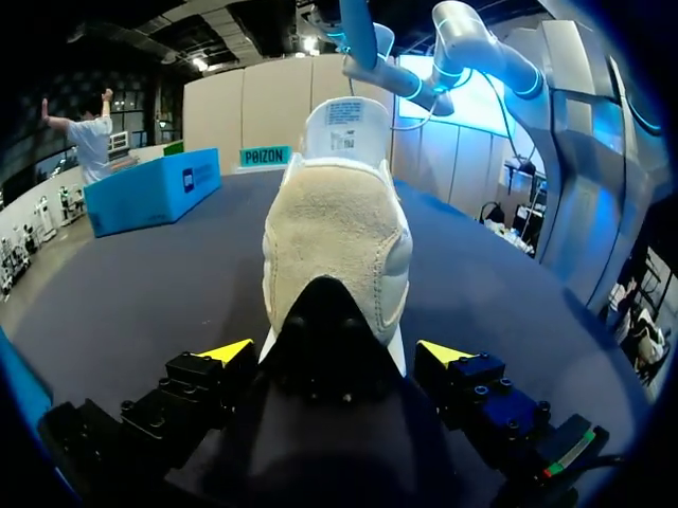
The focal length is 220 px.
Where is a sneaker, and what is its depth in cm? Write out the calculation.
Pixel: (337, 238)
Endpoints: (265, 225), (411, 236)
Apparent size = √((411 − 265)² + (236 − 225)²) = 146 px
Real size ≈ 6.8 cm
Depth = focal length × real size / apparent size = 220 × 6.8 / 146 = 10.2 cm
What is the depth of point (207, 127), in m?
1.918
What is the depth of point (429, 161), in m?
2.094
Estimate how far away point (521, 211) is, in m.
1.787
